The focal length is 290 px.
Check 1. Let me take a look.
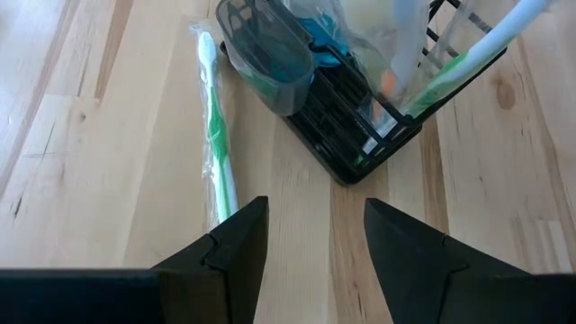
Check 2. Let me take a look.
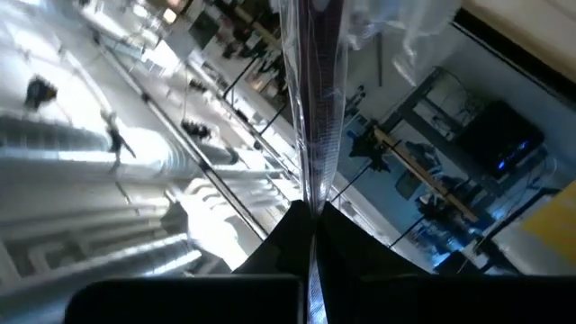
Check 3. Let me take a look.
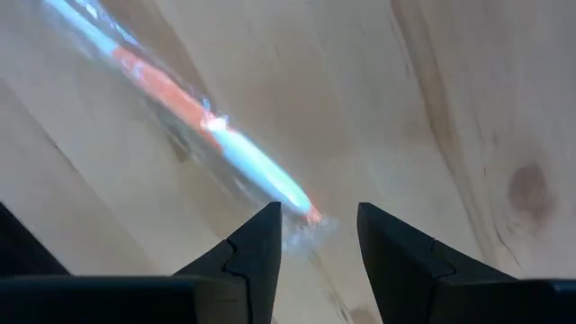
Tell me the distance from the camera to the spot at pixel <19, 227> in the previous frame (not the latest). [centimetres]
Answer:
211.9
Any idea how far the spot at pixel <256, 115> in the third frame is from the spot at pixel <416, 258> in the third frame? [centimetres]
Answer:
9.9
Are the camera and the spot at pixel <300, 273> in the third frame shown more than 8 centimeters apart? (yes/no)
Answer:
Yes
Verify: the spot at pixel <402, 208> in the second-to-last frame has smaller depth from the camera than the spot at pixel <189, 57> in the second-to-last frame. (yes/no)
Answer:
Yes
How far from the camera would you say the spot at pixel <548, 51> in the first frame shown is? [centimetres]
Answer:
27.6
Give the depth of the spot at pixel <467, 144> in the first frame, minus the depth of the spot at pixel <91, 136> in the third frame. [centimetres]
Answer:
9.1
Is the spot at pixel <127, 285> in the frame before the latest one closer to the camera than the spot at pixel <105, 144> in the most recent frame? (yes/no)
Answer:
Yes
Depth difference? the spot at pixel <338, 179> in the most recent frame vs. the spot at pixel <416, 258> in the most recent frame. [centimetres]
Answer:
9.1
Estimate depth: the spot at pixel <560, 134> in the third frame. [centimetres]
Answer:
14.0
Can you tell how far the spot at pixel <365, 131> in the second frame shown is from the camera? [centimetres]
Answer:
334.7
